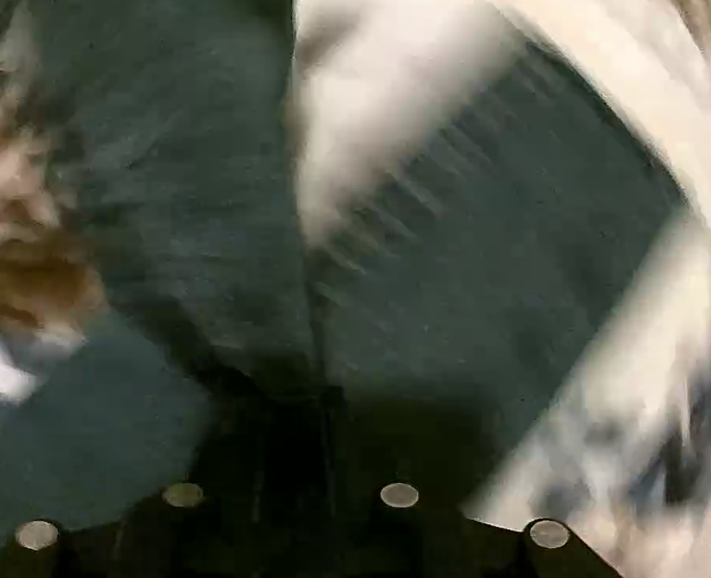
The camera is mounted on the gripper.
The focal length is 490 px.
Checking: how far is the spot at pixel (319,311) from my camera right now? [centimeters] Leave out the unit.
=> 10.3
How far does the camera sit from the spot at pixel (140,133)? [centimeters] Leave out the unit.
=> 10.3
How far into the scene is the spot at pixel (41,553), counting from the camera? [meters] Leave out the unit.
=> 0.055
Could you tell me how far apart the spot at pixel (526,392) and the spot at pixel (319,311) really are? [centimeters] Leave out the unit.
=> 4.8
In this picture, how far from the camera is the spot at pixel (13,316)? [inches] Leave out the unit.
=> 3.8
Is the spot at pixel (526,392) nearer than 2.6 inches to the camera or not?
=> no
